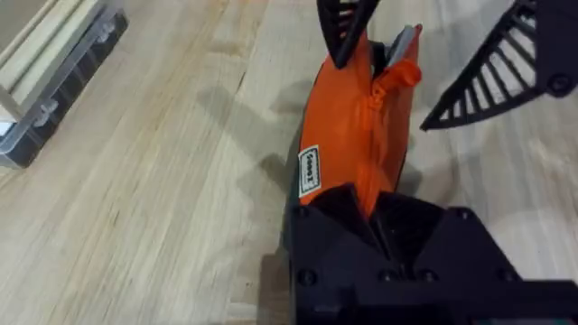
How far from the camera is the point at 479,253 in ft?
0.368

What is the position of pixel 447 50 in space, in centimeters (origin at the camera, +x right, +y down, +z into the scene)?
(19.6, -14.1, 40.0)

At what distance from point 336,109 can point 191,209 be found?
0.139 m

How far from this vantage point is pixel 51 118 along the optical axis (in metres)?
0.281

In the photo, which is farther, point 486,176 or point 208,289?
point 486,176

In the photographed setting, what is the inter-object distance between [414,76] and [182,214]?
0.196 m

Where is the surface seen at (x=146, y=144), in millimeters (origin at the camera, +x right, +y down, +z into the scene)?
(-123, -19, 291)

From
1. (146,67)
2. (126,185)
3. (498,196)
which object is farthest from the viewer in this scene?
(146,67)

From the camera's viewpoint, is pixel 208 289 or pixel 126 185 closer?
pixel 208 289

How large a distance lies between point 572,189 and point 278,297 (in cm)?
30.1

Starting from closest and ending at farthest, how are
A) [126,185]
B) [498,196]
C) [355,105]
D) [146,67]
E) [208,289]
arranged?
[355,105]
[208,289]
[126,185]
[498,196]
[146,67]

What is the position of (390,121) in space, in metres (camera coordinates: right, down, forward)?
(0.069, -0.029, 0.217)

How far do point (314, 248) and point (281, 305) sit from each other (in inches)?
5.52

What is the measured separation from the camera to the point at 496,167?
1.051 ft

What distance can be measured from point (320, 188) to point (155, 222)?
133 mm

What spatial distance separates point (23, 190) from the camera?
259 millimetres

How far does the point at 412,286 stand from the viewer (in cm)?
9.8

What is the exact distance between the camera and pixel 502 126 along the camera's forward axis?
34.8 cm

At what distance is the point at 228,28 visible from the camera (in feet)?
1.238

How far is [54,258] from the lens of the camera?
0.777 ft

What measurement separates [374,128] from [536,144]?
0.795 feet

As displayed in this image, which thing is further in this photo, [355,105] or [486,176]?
[486,176]

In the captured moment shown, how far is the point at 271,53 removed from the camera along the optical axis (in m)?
0.364
